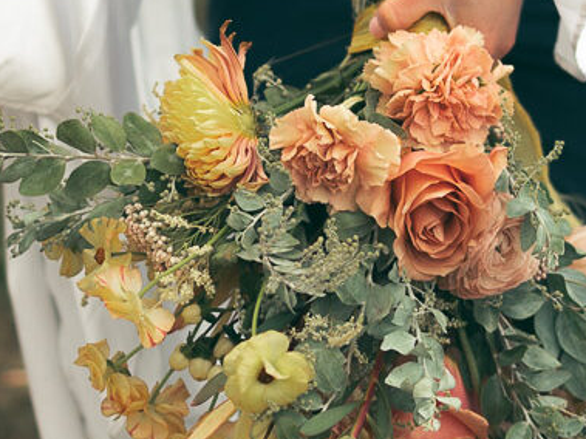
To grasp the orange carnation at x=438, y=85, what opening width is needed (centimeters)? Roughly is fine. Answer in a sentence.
The width across the orange carnation at x=438, y=85 works out to 7 cm.

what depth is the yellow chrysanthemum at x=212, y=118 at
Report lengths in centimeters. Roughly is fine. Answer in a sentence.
The camera depth at the yellow chrysanthemum at x=212, y=118 is 109 cm.

